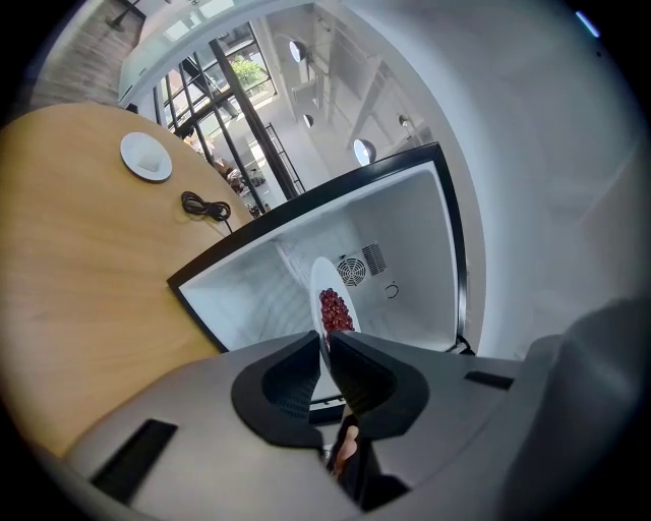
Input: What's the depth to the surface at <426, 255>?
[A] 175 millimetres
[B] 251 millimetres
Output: [B] 251 millimetres
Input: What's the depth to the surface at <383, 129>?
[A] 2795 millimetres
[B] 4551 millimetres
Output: [A] 2795 millimetres
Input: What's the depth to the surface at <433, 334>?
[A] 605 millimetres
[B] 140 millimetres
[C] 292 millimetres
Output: [C] 292 millimetres
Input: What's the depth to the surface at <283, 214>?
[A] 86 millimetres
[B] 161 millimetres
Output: [B] 161 millimetres
